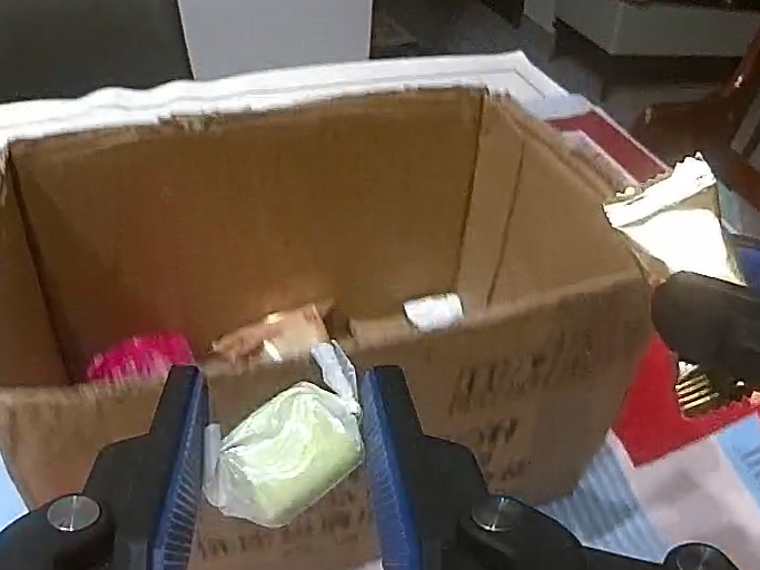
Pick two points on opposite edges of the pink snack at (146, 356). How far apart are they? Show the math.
Actual size ≈ 5.1 cm
Opposite edges: (89, 363), (191, 351)
Apparent size = √((191 − 89)² + (363 − 351)²) = 103 px
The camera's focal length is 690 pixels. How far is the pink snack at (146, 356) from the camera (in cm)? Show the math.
Distance from the camera = focal length × actual size / apparent size = 690 × 5.1 / 103 = 34.2 cm
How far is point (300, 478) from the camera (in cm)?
11.2
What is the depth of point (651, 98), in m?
2.230
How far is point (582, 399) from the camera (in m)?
0.232
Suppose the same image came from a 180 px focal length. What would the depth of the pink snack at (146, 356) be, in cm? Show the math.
Distance from the camera = focal length × actual size / apparent size = 180 × 5.1 / 103 = 8.9 cm
